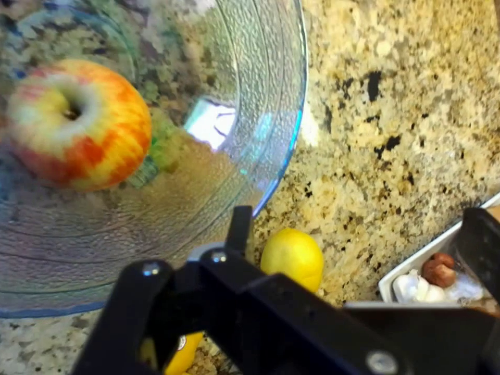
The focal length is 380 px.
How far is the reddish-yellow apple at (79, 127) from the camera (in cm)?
23.2
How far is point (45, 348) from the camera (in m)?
0.308
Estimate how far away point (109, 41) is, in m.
0.295
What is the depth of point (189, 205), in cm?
29.4
